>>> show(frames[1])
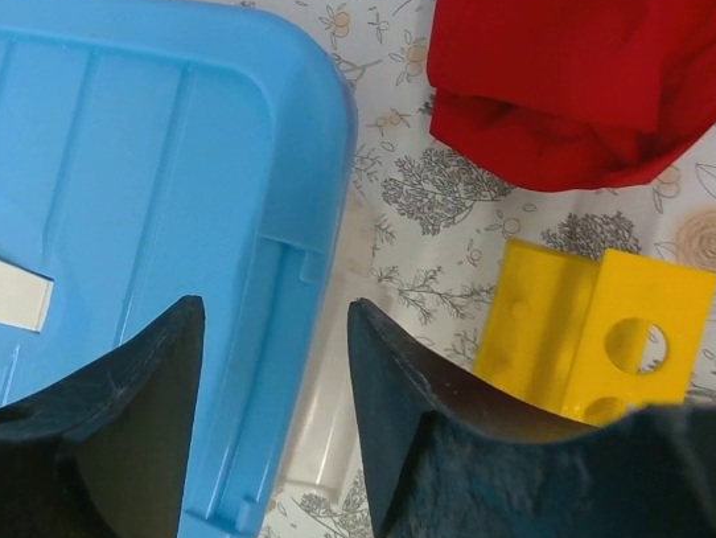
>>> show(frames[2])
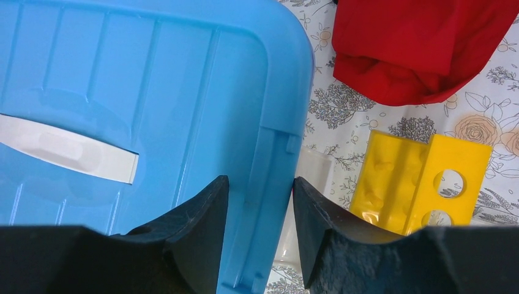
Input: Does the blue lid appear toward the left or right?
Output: left
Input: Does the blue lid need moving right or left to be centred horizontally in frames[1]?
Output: right
